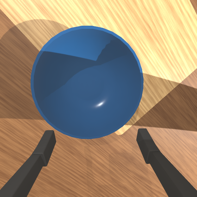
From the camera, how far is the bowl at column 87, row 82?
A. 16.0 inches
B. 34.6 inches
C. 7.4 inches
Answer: C. 7.4 inches
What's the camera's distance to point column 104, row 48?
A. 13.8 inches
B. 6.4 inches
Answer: B. 6.4 inches
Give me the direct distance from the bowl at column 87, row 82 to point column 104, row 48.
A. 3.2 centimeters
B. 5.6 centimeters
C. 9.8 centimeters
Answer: B. 5.6 centimeters
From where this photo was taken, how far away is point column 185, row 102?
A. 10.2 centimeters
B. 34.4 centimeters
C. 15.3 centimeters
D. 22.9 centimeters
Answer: D. 22.9 centimeters
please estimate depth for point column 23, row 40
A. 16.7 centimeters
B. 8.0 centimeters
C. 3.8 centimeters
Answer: A. 16.7 centimeters
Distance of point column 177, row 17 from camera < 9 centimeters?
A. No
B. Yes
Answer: A. No
